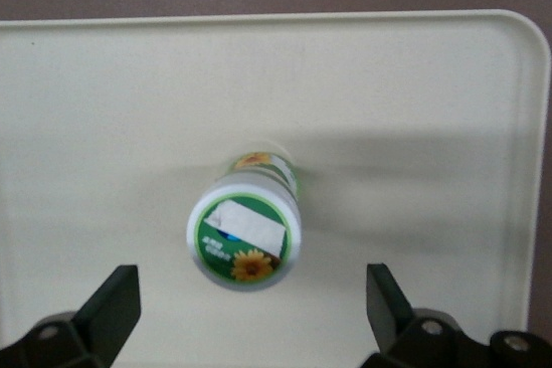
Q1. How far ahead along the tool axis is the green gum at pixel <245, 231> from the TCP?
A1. 1.5 centimeters

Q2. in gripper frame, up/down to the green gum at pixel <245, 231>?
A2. 0.9 centimeters up

